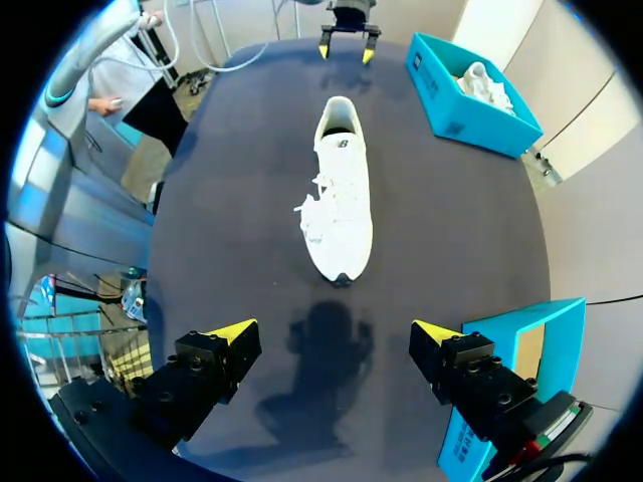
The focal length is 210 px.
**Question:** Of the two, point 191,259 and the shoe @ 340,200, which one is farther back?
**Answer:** Point 191,259

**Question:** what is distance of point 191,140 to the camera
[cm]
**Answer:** ~39.9cm

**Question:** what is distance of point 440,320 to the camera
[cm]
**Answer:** ~32.1cm

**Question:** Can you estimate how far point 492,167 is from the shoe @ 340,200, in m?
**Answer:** ~0.428m

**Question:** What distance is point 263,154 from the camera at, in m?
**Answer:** ~0.384m

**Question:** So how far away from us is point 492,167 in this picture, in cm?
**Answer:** ~39.4cm

